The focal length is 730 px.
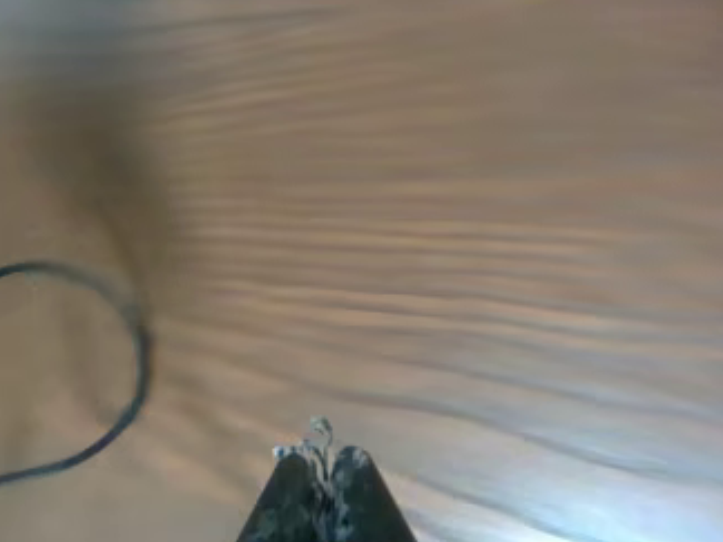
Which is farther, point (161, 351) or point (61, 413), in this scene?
point (61, 413)

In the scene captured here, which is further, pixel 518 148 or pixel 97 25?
pixel 97 25

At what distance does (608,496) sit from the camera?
20.9cm

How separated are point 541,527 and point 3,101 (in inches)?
14.12

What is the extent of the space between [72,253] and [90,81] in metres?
0.09

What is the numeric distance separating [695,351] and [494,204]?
2.75 inches

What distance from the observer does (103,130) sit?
1.125ft

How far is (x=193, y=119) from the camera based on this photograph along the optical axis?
12.05 inches

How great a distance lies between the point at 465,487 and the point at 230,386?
0.348 feet

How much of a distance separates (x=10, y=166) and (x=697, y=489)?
36.5cm

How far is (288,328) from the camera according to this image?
27.5 cm

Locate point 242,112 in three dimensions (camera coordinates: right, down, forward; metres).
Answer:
(-0.049, -0.064, 0.290)

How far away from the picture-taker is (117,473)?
13.15 inches

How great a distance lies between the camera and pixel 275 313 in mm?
279

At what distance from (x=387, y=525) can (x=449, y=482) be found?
0.560 ft

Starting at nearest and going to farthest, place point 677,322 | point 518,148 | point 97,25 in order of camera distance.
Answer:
point 677,322, point 518,148, point 97,25

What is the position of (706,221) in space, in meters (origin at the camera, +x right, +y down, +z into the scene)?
(0.089, -0.013, 0.195)

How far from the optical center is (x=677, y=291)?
199mm

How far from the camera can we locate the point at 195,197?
30.5 cm

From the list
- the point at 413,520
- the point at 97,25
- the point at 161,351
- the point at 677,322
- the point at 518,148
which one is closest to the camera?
the point at 677,322

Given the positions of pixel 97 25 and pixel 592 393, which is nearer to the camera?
pixel 592 393

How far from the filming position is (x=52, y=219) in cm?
36.7

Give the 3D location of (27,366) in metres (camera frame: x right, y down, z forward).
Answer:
(-0.181, 0.052, 0.380)
